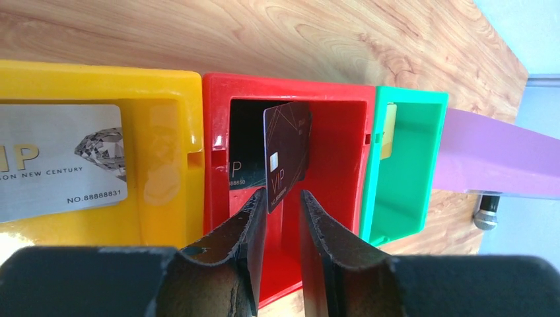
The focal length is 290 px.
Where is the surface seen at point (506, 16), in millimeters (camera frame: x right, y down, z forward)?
(374, -244, 476)

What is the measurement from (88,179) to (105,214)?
0.029 m

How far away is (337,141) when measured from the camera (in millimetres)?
204

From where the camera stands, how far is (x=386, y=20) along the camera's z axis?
306mm

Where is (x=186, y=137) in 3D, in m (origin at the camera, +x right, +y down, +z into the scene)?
(-0.039, -0.010, 0.113)

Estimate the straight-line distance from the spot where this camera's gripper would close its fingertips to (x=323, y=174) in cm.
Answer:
7.5

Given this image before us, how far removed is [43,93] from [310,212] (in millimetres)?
93

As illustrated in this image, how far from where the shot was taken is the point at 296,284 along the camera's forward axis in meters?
0.233

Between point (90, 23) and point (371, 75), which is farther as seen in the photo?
point (371, 75)

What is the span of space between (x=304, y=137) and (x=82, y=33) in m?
0.141

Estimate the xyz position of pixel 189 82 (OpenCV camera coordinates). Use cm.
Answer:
(-3.6, -3.0, 10.8)

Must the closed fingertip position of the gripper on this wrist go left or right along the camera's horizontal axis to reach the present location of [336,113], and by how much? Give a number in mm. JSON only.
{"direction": "right", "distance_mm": 37}

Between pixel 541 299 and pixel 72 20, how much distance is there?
0.194 meters

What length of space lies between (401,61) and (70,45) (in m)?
0.326

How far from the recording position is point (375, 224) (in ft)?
1.074

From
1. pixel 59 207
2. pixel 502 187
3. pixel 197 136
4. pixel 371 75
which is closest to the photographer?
pixel 197 136

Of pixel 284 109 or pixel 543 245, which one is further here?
pixel 543 245

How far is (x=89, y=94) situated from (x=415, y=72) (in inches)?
14.73

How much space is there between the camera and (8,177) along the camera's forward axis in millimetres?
127

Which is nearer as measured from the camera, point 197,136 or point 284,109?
point 197,136

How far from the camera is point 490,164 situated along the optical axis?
341 mm

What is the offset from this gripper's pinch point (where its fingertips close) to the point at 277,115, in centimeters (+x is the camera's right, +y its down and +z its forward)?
(-0.3, -4.3, 1.0)

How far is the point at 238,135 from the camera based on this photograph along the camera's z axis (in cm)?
17.3

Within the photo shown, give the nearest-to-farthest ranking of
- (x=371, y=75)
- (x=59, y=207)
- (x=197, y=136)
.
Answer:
(x=197, y=136) < (x=59, y=207) < (x=371, y=75)

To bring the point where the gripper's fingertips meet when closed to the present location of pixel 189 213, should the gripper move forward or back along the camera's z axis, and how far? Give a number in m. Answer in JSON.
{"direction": "back", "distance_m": 0.028}

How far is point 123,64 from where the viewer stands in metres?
0.159

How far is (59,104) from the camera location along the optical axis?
135 mm
